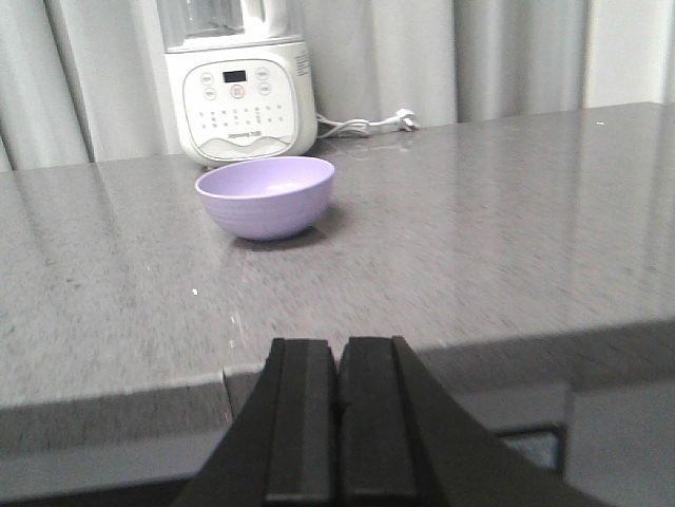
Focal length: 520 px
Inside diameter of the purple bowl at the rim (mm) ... 128
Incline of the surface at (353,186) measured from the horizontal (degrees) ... 0
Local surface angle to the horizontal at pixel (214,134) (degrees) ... 88
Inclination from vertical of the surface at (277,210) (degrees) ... 15
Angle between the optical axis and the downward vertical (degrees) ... 65
